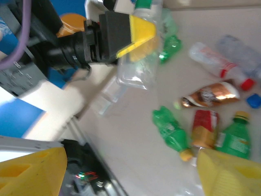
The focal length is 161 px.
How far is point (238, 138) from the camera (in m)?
0.316
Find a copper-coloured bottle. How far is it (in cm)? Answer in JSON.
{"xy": [212, 96], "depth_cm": 39.5}
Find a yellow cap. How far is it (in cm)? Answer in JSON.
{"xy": [241, 115], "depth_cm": 34.6}
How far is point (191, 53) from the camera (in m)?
0.501
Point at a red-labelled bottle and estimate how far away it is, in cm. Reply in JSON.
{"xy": [215, 62], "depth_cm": 43.9}
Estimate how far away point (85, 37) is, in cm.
22.3
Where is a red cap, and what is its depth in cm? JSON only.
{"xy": [247, 84], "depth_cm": 38.7}
